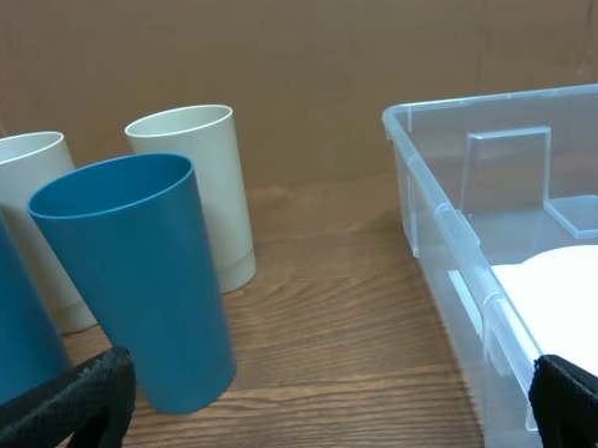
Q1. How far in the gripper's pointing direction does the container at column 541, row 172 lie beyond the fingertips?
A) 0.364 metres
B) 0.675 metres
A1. A

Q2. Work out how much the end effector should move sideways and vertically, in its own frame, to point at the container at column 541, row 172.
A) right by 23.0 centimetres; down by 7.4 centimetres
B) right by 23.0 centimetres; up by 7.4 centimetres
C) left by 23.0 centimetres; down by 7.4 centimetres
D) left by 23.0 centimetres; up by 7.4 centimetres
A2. A

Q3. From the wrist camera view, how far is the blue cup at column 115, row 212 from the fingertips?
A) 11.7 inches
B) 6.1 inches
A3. B

